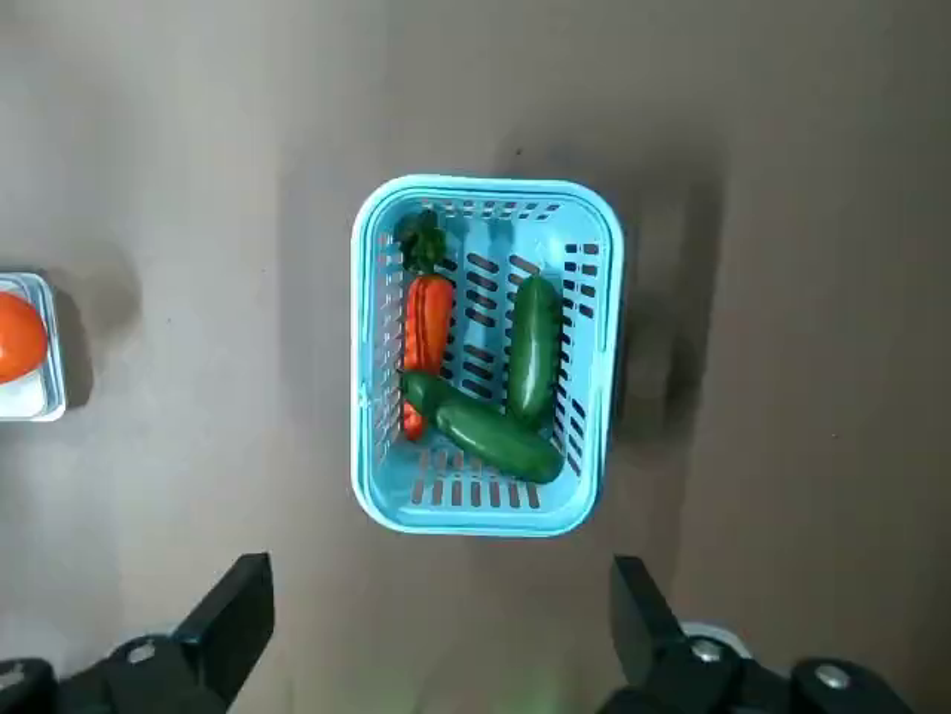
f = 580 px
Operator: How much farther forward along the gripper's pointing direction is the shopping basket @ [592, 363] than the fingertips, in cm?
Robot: 30.4 centimetres.
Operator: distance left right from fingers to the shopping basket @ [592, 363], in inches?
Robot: Approximately 3.9 inches right.
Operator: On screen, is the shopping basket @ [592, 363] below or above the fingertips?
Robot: In the image, the shopping basket @ [592, 363] is above the fingertips.
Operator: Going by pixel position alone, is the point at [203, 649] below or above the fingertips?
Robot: The point at [203, 649] appears below the fingertips in the frame.
